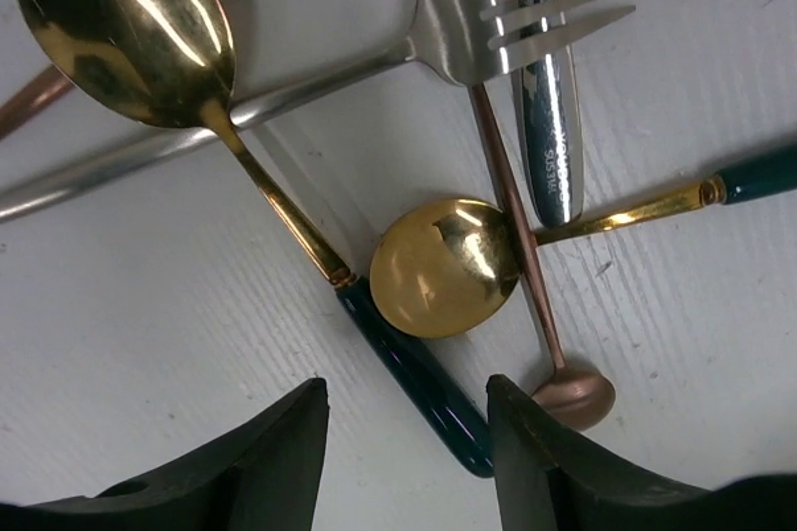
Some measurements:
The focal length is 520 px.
Question: If the frame were rotated by one half-turn, where would the small copper spoon seen at x=575, y=394 sit relative to the gold spoon seen at x=134, y=54, right or left?
Answer: left

Question: Taking the gripper as zero, is the small copper spoon seen at x=575, y=394's sideways error toward the camera's right or left?
Answer: right

Question: Suppose someone rolled the gold spoon seen at x=134, y=54 directly at the silver fork seen at x=456, y=40. Would it head toward the left or right of the photo?
Answer: right

